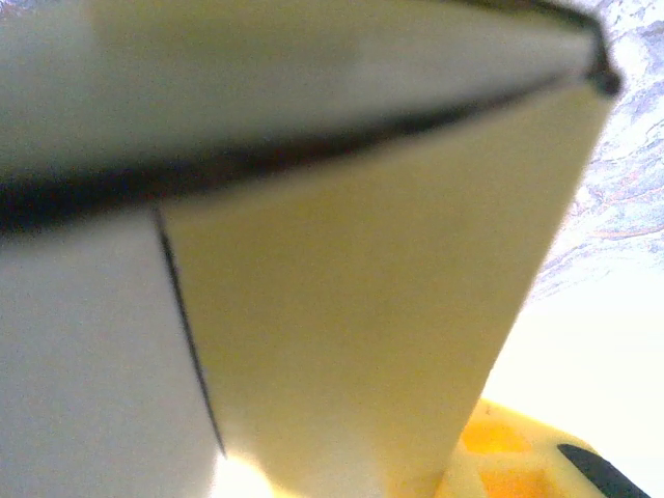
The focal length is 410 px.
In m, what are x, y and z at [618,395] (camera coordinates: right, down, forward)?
(0.153, 0.078, 0.215)

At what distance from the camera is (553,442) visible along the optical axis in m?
0.063

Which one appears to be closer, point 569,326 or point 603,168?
point 603,168

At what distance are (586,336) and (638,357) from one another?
27 millimetres

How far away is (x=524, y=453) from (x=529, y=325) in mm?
156

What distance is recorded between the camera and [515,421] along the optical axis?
0.231 feet

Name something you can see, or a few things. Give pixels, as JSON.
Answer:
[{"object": "cardboard", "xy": [363, 312]}]

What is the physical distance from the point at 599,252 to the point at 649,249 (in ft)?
0.058

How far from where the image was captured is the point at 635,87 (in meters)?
0.130

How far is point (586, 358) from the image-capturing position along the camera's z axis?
0.205m

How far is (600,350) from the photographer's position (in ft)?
0.653

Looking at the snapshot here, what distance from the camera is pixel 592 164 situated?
0.147 m

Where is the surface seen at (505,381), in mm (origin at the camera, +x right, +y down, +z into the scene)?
(98, 75, 230)

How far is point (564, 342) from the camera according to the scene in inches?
7.97

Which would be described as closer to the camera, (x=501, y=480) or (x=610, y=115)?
(x=501, y=480)

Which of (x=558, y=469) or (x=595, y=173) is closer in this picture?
(x=558, y=469)

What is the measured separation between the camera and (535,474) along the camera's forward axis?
58mm

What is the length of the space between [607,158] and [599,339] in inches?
3.81
